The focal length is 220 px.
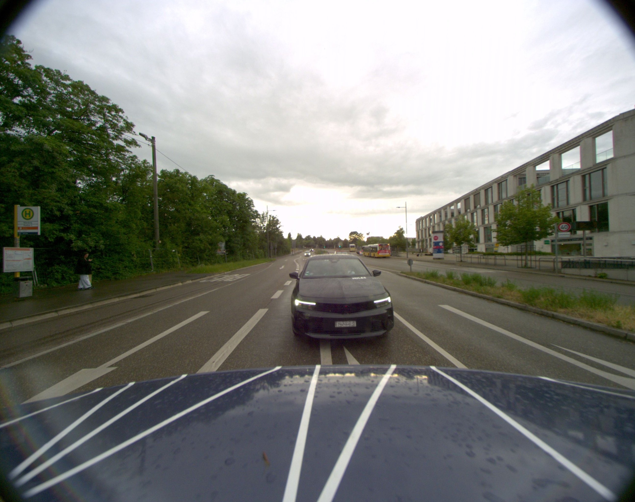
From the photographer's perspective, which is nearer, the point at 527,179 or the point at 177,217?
the point at 177,217

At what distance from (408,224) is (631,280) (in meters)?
30.5

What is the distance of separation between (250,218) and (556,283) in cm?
3725

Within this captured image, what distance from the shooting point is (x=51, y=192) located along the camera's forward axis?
33.1 ft

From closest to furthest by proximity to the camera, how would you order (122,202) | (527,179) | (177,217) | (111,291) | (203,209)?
(111,291), (122,202), (177,217), (203,209), (527,179)

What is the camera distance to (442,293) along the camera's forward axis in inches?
329

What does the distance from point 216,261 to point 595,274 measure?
31.5 meters

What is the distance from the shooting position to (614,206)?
2418 centimetres

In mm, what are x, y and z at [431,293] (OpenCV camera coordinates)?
(4225, 1496, 8380)

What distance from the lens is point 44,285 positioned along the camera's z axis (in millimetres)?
10827

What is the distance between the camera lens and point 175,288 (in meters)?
12.0

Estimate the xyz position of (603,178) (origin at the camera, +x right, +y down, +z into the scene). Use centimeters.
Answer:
(3268, -856, 2559)

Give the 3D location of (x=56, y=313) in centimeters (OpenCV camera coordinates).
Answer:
(-789, 181, 670)

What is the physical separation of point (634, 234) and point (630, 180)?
5650 mm

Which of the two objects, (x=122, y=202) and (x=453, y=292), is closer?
(x=453, y=292)

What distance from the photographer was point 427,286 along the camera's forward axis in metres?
9.96

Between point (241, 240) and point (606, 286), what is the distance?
37259 mm

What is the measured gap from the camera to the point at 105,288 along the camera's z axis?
11.1m

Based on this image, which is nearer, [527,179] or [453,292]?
[453,292]

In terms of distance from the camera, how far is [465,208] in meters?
55.8

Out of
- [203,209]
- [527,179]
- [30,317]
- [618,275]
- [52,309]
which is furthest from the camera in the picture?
[527,179]

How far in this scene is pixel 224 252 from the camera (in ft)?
107

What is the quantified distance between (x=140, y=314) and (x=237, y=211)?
31.1 m
